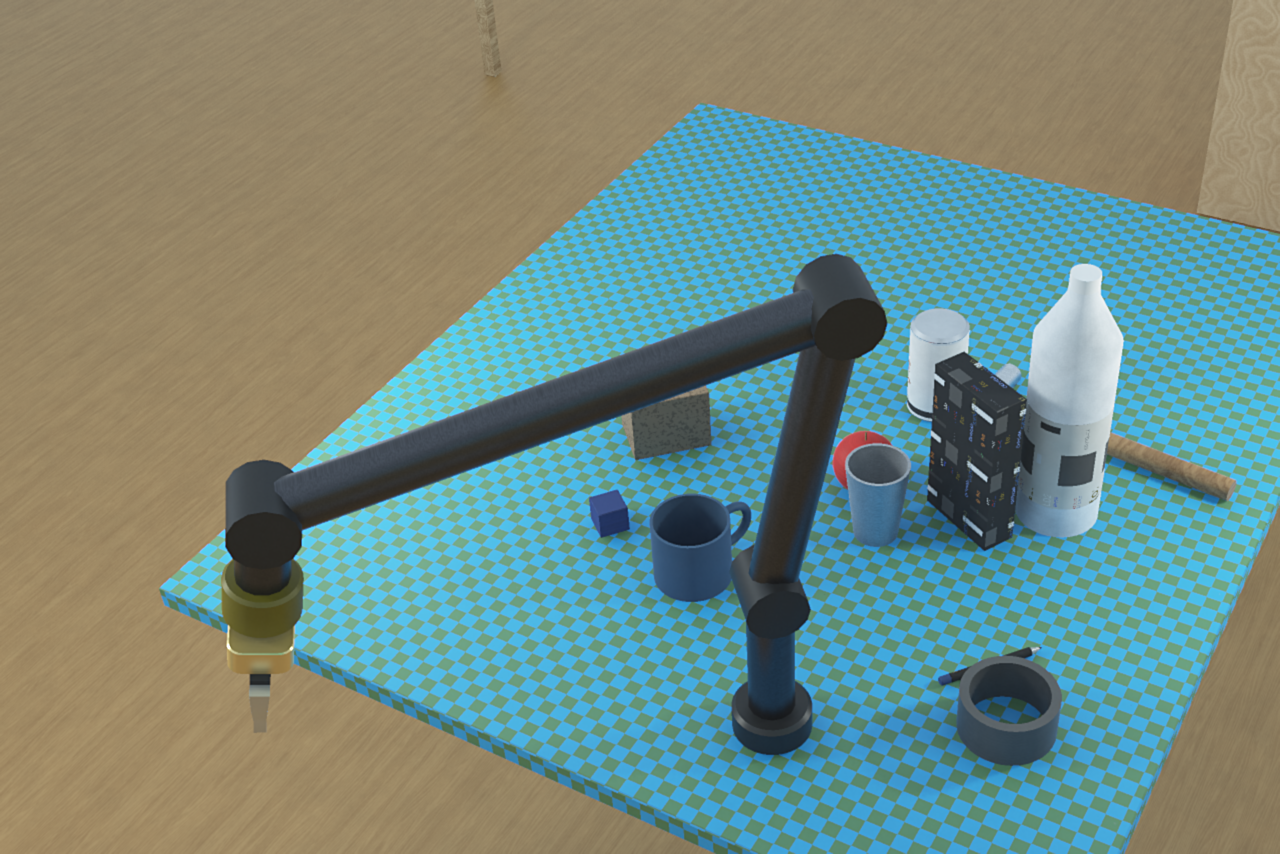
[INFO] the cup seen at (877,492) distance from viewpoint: 6 feet
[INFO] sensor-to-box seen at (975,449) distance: 6 feet
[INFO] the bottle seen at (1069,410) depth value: 5 feet
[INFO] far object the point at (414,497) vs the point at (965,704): the point at (414,497)
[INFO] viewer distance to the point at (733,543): 6 feet
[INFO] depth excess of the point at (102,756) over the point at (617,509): 3 feet
